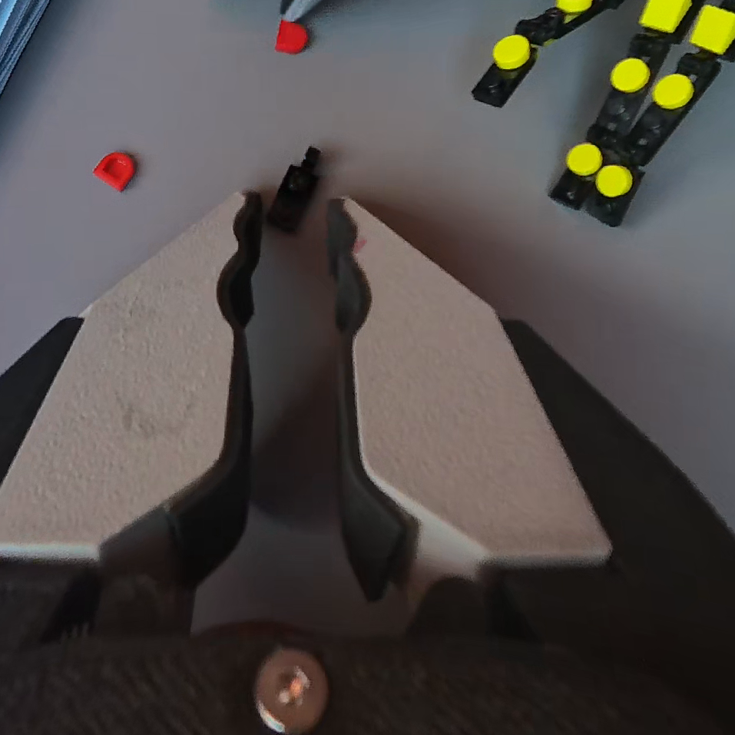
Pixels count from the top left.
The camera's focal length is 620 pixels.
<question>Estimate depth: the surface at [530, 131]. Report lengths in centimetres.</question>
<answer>17.1</answer>
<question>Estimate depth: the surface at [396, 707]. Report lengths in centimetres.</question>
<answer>5.5</answer>
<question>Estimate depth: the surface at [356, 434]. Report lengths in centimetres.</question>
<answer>7.9</answer>
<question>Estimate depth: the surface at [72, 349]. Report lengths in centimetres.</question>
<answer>8.5</answer>
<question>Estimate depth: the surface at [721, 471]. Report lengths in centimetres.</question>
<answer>18.1</answer>
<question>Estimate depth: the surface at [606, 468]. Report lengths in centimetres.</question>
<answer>7.9</answer>
